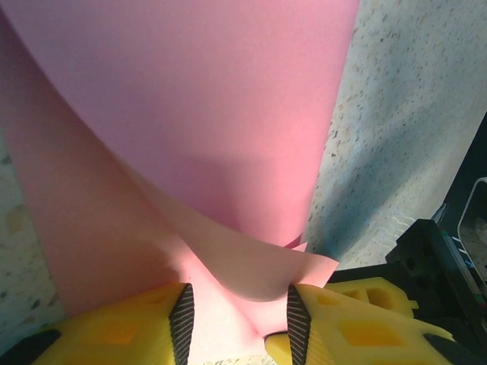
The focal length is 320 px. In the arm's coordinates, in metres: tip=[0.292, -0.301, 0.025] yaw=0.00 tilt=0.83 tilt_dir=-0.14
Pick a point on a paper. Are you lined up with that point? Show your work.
Paper: pixel (203, 111)
Spot straight below the gripper: (221, 283)
Error right in the picture ~ 0.001 m
Error up in the picture ~ 0.054 m
Picture right, in the arm's axes = (cos(yaw), sin(yaw)) = (cos(0.00), sin(0.00)) = (1.000, 0.000)
Picture up, in the arm's axes = (-sin(yaw), cos(yaw)) = (0.000, 1.000)
Move = error right * picture right + error up * picture up = 0.001 * (1.000, 0.000) + 0.054 * (0.000, 1.000) = (0.001, 0.054) m
Goal = tip + move = (0.292, -0.301) + (0.001, 0.054) = (0.293, -0.247) m
Distance to move = sqrt(0.001**2 + 0.054**2) = 0.054 m
Lined up (within 0.02 m)? 0.054 >= 0.02, so no
